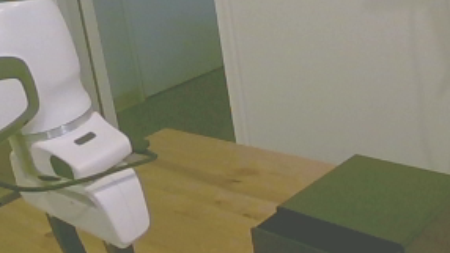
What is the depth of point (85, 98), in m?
0.626
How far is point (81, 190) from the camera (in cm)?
62.1
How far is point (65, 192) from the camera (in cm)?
64.4
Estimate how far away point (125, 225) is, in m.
0.595
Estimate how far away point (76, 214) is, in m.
0.643
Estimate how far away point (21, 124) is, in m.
0.555
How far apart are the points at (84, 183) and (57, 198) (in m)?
0.094
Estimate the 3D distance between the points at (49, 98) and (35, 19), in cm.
7.6
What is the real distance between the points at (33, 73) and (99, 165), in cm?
10.5
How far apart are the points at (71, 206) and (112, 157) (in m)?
0.096
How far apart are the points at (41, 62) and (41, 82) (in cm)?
1.9
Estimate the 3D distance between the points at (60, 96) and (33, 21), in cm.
7.8
